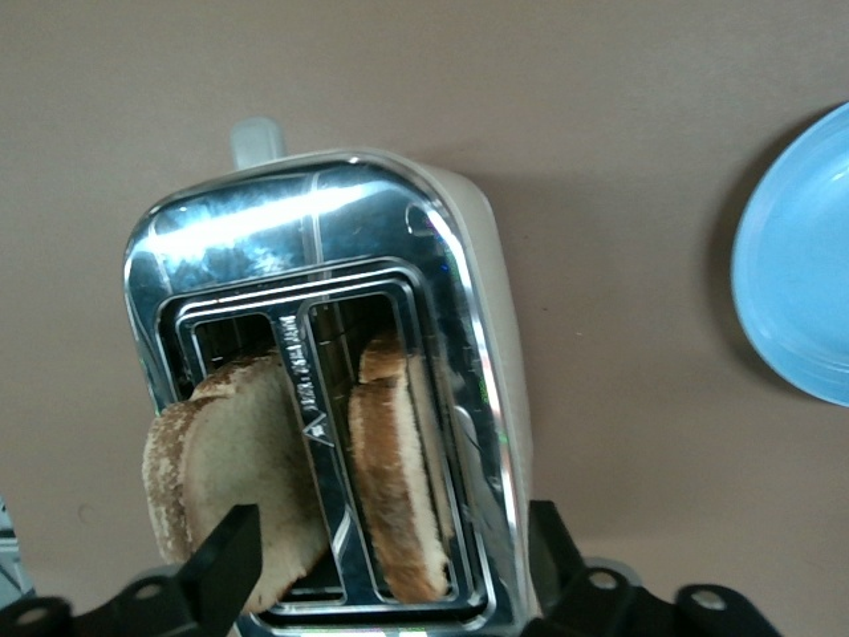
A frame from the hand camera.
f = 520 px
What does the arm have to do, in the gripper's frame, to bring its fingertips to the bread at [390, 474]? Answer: left by 3 mm / up by 7 mm / forward by 20 mm
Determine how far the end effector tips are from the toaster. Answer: ~103 mm
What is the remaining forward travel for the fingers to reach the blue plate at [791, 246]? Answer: ~167 mm
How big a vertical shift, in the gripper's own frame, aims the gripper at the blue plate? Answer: up by 97 mm
